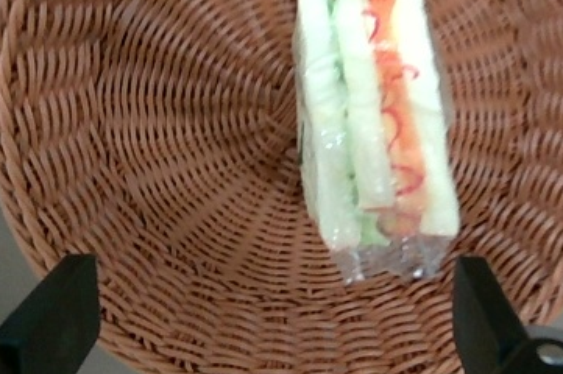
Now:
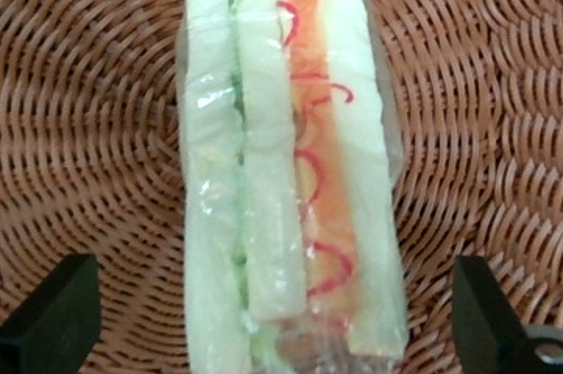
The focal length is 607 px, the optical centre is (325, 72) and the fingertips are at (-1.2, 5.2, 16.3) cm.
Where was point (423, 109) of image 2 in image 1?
[465, 91]
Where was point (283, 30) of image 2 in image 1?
[368, 30]
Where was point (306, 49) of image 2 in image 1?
[385, 42]
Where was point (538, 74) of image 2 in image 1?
[554, 62]
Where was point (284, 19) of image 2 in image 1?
[369, 22]
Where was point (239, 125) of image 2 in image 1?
[344, 92]
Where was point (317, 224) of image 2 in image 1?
[398, 154]
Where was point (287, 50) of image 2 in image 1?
[372, 43]
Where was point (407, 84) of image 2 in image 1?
[453, 72]
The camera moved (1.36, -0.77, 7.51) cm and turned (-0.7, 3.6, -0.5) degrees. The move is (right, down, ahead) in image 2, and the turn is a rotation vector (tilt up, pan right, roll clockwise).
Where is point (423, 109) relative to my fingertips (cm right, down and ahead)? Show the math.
In image 1: (465, 91)
Lens distortion: small
Without the rotation = (465, 91) rotated by (0.7, -3.6, 0.5) degrees = (425, 84)
Shift in y = 84 − 109 = -25 px
Pixels from centre = 84 − 72 = 12 px
Depth = (focal length × move down − pixels from centre × move ahead) ÷ shift = (607 × (-0.77) − 12 × 7.51) ÷ (-25) = (-467.39 − 90.12) ÷ (-25) = -557.51 ÷ (-25) = 22.3 cm
Right of the camera = (x − centre x) × depth ÷ focal length = (423 − 325) × 22.3 ÷ 607 = 3.6 cm
Down from the camera = (y − centre y) × depth ÷ focal length = (109 − 72) × 22.3 ÷ 607 = 1.4 cm
Offset = (right, down, depth) − fingertips = (3.6, 1.4, 22.3) − (-1.2, 5.2, 16.3) = (4.8, -3.8, 6.0) cm
Would the fingertips close on that exact spot? no
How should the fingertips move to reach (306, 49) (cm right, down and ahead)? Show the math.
In image 1: (385, 42)
Lens distortion: small
Without the rotation = (385, 42) rotated by (0.7, -3.6, 0.5) degrees = (347, 35)
Shift in x = 347 − 306 = 41 px
Pixels from centre = 347 − 325 = 22 px
Depth = (focal length × move right − pixels from centre × move ahead) ÷ shift = (607 × 1.36 − 22 × 7.51) ÷ 41 = (825.52 − 165.22) ÷ 41 = 660.3 ÷ 41 = 16.1 cm
Right of the camera = (x − centre x) × depth ÷ focal length = (306 − 325) × 16.1 ÷ 607 = -0.5 cm
Down from the camera = (y − centre y) × depth ÷ focal length = (49 − 72) × 16.1 ÷ 607 = -0.6 cm
Offset = (right, down, depth) − fingertips = (-0.5, -0.6, 16.1) − (-1.2, 5.2, 16.3) = (0.7, -5.8, -0.2) cm
Would the fingertips close on that exact spot? no
